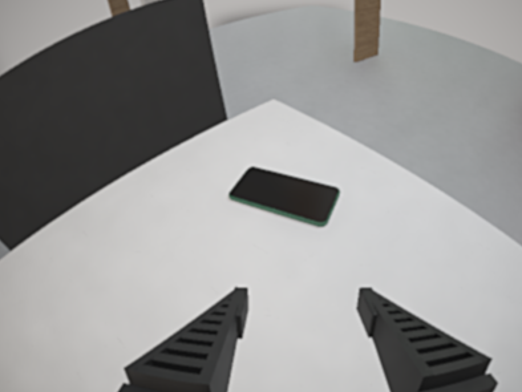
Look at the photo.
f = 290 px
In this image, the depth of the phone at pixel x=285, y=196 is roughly 37 centimeters.
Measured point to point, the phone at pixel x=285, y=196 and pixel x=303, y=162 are 8 centimeters apart.
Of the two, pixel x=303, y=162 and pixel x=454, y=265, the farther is pixel x=303, y=162.
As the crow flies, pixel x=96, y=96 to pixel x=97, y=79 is 4 centimeters.
